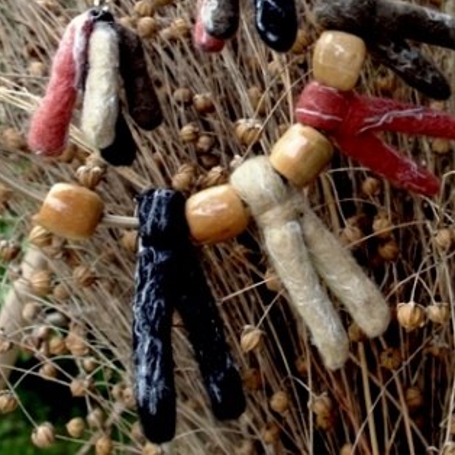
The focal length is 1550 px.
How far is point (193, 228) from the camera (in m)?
0.39
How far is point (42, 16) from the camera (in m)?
0.48
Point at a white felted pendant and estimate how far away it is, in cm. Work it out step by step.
Pixel: (102, 87)
Opposite edges: (97, 148), (105, 23)
Apparent size = √((105 − 97)² + (148 − 23)²) = 125 px
True size ≈ 3.1 cm
Depth = focal length × true size ÷ apparent size = 1550 × 3.1 ÷ 125 = 38.4 cm
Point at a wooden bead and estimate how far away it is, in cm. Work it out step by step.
Pixel: (70, 210)
Opposite edges: (34, 216), (102, 210)
Apparent size = √((102 − 34)² + (216 − 210)²) = 68 px
True size ≈ 1.7 cm
Depth = focal length × true size ÷ apparent size = 1550 × 1.7 ÷ 68 = 38.8 cm
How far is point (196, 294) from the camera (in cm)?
39.9
